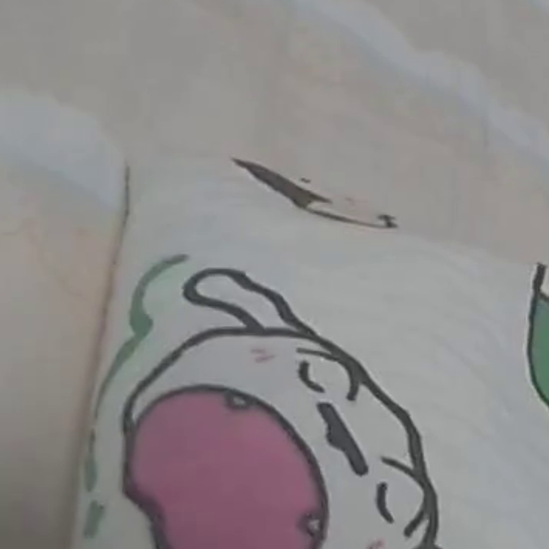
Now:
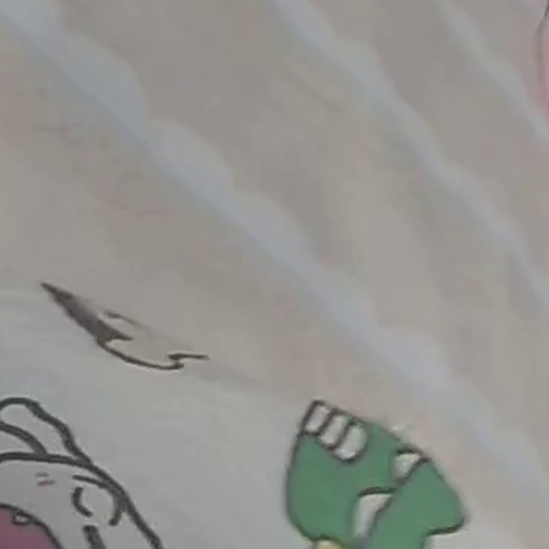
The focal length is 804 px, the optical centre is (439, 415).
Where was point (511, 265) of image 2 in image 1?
out of view
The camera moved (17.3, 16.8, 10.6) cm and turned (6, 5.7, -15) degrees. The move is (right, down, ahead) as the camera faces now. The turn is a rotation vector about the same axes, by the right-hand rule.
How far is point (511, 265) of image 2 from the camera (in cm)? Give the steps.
Same point in image 1: out of view, so can't triangulate
Depth by eye ~ 29.6 cm
